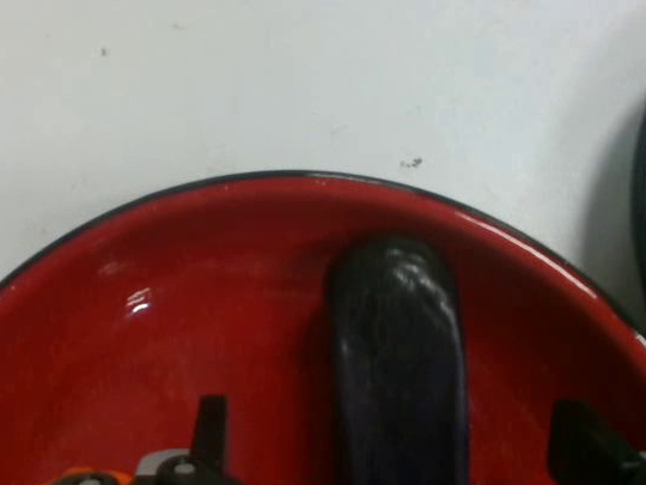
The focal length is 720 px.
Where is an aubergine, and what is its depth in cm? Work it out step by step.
Location: (398, 383)
Opposite edges: (335, 388), (465, 379)
Apparent span = √((465 - 335)² + (388 - 379)²) = 130 px
True span ≈ 3.6 cm
Depth = focal length · true span / apparent span = 720 · 3.6 / 130 = 19.9 cm
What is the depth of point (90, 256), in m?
0.234
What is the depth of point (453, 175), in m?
0.260
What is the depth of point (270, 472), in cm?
23.4
